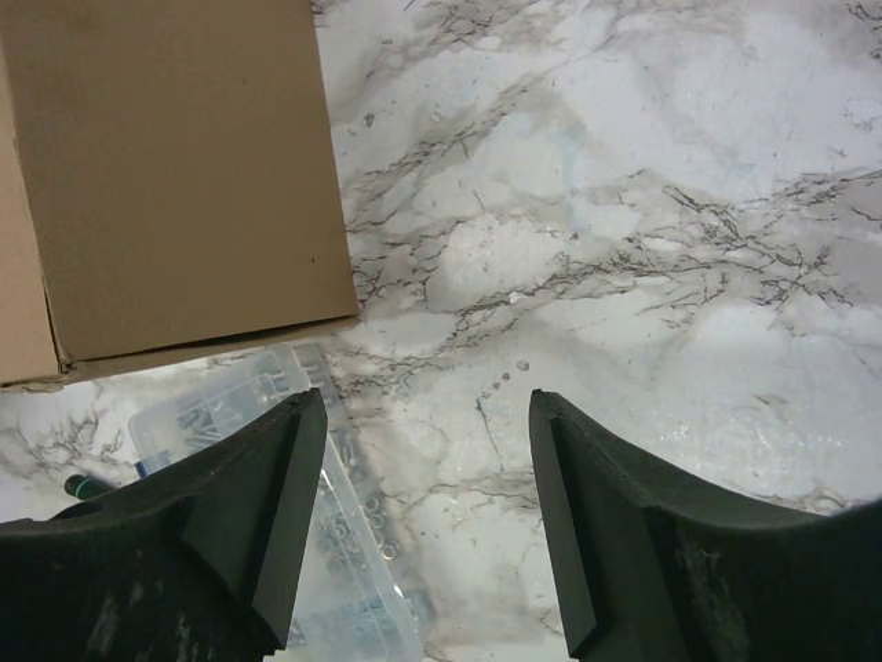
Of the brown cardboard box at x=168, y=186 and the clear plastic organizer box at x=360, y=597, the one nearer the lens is the brown cardboard box.
